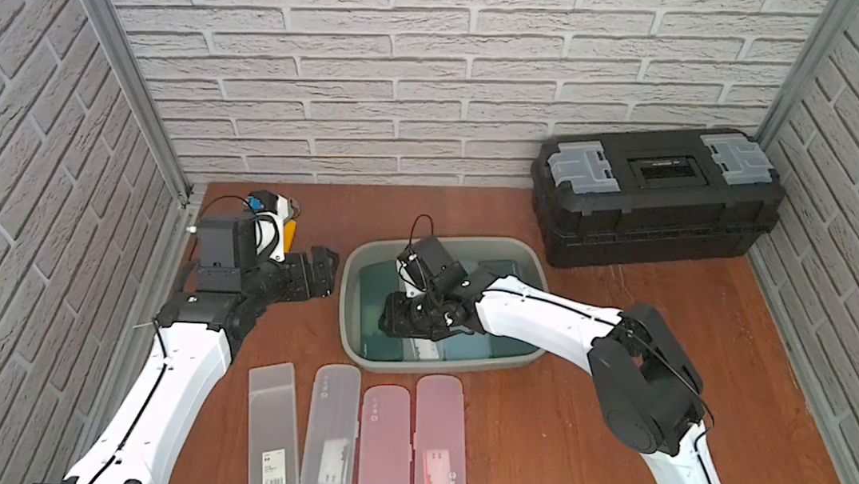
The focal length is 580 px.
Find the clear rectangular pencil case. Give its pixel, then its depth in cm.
(272, 450), 86.0 cm
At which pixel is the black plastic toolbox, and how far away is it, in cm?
(663, 199), 99.1 cm
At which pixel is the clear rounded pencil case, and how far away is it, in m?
(332, 476), 0.845 m
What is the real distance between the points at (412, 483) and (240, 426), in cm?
28.6
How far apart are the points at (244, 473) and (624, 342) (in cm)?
57.6
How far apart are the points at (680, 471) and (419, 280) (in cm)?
37.7
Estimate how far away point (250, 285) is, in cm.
67.6
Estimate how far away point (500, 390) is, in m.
0.96
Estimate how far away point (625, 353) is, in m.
0.56
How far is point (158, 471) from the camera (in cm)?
45.3
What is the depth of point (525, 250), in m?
1.06
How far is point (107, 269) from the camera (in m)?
0.99
